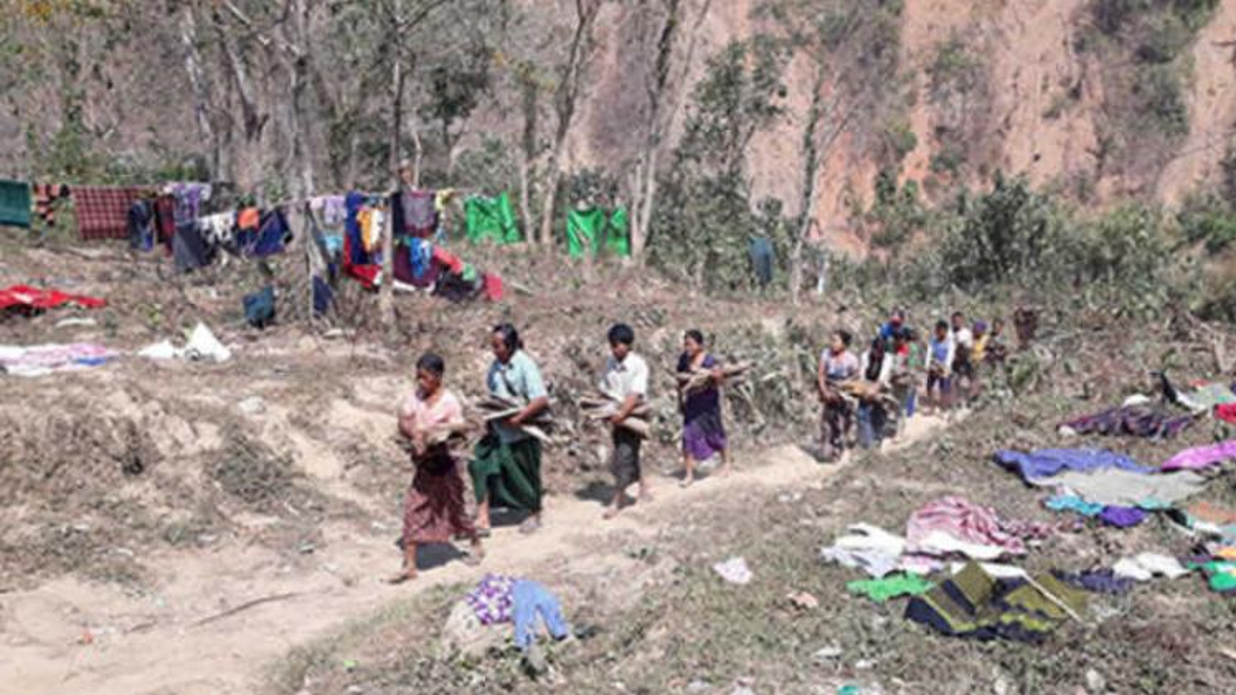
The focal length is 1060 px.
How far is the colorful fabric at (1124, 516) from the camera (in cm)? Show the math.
Edge pixels: (1095, 515), (1146, 518)
Physical size ~ 35.4 cm
Size in the image = sqrt((1146 - 1095)**2 + (518 - 515)**2) = 51 px
Depth = focal length * physical size / size in the image = 1060 * 35.4 / 51 = 735.8 cm
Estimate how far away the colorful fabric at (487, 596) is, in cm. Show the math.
Edge pixels: (464, 599), (513, 599)
Physical size ~ 23.5 cm
Size in the image = 513 - 464 = 49 px
Depth = focal length * physical size / size in the image = 1060 * 23.5 / 49 = 508.4 cm
